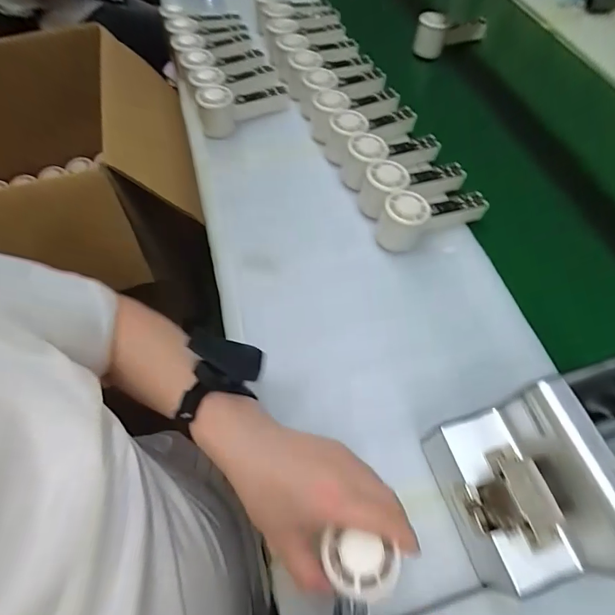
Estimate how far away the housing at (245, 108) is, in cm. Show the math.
Edge pixels: (199, 116), (288, 94)
Actual span ≈ 14.9 cm
Apparent span = √((288 - 199)² + (116 - 94)²) = 92 px
Focal length ≈ 400 px
Distance = focal length · actual span / apparent span = 400 · 14.9 / 92 = 64.8 cm
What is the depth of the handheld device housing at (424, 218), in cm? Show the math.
Edge pixels: (375, 238), (481, 193)
Actual span ≈ 14.9 cm
Apparent span = √((481 - 375)² + (238 - 193)²) = 115 px
Distance = focal length · actual span / apparent span = 400 · 14.9 / 115 = 51.8 cm
